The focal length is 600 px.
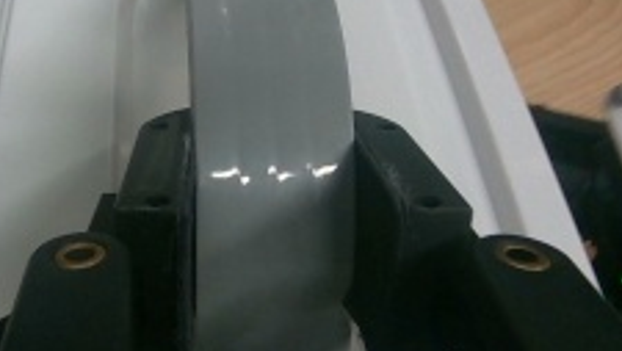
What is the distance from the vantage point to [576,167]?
0.804 feet

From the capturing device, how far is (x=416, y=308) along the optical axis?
0.081 m

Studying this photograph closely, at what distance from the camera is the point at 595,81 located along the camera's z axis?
428mm

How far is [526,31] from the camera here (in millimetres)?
428

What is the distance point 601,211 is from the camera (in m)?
0.236

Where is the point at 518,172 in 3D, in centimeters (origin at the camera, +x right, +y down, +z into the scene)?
(5.1, -0.1, 16.1)

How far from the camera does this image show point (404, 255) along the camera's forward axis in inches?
3.09

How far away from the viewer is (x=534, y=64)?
0.413 m

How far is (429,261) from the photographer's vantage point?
7.9cm

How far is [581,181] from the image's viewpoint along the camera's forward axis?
24.4 cm
